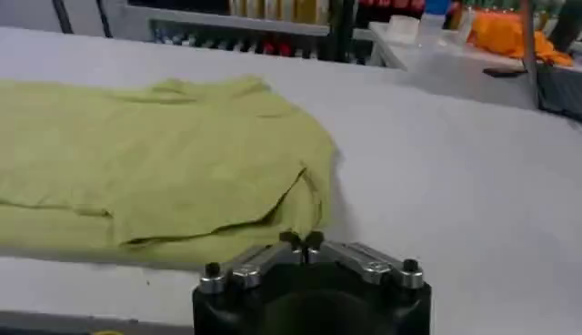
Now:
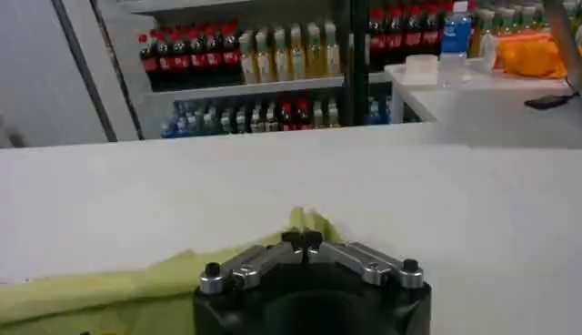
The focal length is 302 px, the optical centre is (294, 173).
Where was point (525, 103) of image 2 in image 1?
[484, 70]
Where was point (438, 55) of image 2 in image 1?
[419, 20]
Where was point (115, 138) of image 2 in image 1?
hidden
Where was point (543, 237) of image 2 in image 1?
[471, 156]
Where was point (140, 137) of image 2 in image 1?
hidden
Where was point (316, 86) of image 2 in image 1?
[302, 31]
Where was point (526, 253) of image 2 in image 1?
[456, 163]
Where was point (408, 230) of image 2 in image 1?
[369, 138]
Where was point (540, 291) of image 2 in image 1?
[459, 185]
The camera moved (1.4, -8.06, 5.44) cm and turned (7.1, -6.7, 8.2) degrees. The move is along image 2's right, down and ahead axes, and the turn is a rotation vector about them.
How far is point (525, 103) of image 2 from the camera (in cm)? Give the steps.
In image 1: (484, 70)
Lens distortion: small
Without the rotation = (484, 70) rotated by (-7.1, 6.7, -8.2) degrees = (513, 74)
Parallax in y = 74 - 103 = -29 px
Pixels from centre = 74 - 173 = -99 px
Depth = (focal length · move down - pixels from centre · move ahead) / parallax = (302 · (-8.06) - (-99) · 5.44) / (-29) = (-2434.12 - (-538.56)) / (-29) = -1895.56 / (-29) = 65.4 cm
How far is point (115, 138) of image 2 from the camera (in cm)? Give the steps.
In image 1: hidden, so can't triangulate
Depth by eye ≈ 209.5 cm
